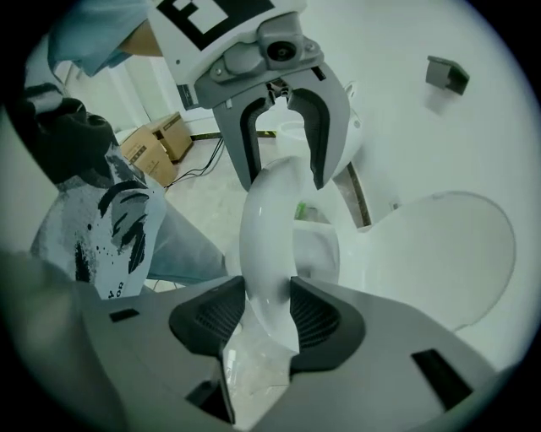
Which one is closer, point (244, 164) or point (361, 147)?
point (244, 164)

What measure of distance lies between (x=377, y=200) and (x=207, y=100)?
1083 mm

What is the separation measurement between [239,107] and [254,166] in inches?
1.99

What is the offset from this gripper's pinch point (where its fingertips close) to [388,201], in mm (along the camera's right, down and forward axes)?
(774, -130, 552)

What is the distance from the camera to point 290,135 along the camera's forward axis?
2.885ft

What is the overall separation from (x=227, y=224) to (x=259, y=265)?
0.956m

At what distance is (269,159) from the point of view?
1406 mm

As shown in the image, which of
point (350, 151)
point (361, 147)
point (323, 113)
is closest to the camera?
point (323, 113)

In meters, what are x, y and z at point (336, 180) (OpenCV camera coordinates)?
(0.660, -0.332, 1.180)

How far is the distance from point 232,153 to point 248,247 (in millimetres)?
81

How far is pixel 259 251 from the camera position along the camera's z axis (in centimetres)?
10.0

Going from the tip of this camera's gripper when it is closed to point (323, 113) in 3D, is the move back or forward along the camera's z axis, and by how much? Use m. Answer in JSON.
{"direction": "back", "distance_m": 0.023}

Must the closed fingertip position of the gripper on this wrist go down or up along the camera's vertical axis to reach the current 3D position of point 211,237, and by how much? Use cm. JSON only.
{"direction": "down", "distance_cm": 14.1}

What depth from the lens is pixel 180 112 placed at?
1374mm

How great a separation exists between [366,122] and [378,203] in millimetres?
739

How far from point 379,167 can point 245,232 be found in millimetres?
1095

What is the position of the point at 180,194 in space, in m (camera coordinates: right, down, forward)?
(-0.963, -0.197, 1.178)

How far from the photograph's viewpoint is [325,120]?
85 mm

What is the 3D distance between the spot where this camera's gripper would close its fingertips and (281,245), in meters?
0.030

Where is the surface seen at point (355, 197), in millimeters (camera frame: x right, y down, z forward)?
(788, -150, 1062)

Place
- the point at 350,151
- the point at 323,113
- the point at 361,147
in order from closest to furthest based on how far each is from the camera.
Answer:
the point at 323,113, the point at 350,151, the point at 361,147

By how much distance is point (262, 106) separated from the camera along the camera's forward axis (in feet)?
0.284

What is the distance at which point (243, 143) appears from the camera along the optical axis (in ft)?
0.311

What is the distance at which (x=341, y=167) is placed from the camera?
95.1 cm

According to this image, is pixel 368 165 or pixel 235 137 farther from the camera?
pixel 368 165

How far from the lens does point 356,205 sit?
3.344ft

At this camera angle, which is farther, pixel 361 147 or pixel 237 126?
pixel 361 147
